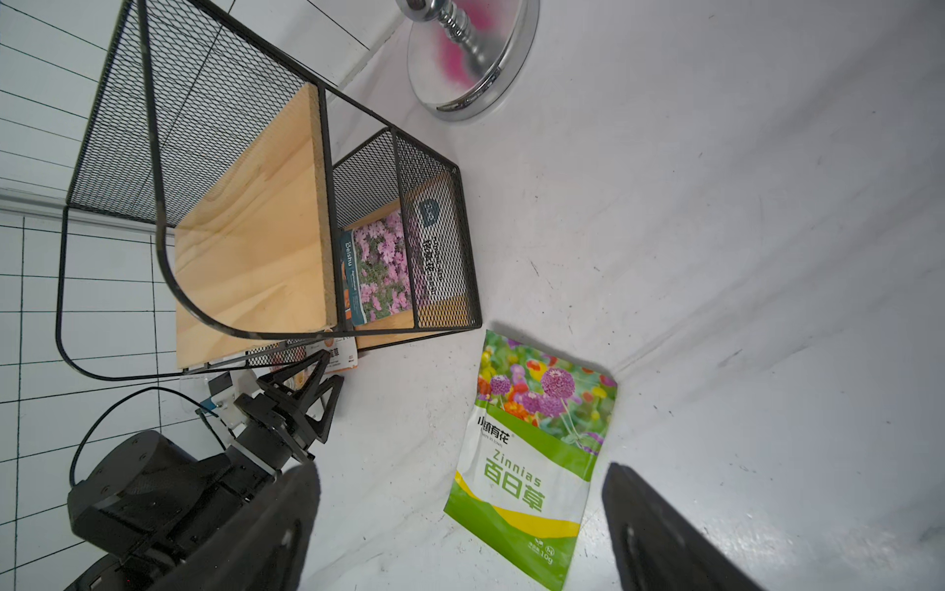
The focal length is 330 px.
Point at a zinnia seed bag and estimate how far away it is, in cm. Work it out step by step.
Location: (536, 427)
Edge pixels: (499, 552), (553, 356)
Apparent size = sqrt((553 - 499)^2 + (552 - 356)^2) = 203 px
Physical size ≈ 17.6 cm
Depth = focal length * physical size / apparent size = 330 * 17.6 / 203 = 28.6 cm
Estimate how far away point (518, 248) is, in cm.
30.5
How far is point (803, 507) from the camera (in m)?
0.193
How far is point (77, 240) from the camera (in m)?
0.625
